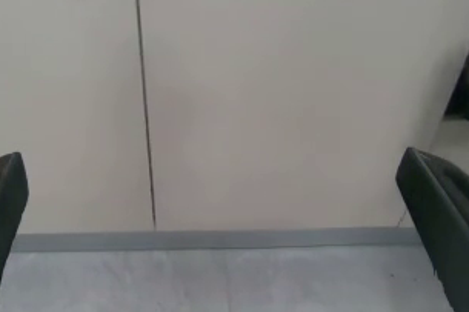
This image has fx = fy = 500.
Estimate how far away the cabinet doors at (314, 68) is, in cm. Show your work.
Physical size ≈ 41.0 cm
Endpoints: (145, 68), (459, 68)
Size in the image = 459 − 145 = 314 px
Distance from the camera = focal length × physical size ÷ size in the image = 500 × 41.0 ÷ 314 = 65.3 cm
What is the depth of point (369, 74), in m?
0.652
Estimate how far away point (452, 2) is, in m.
0.584
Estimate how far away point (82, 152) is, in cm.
73.3
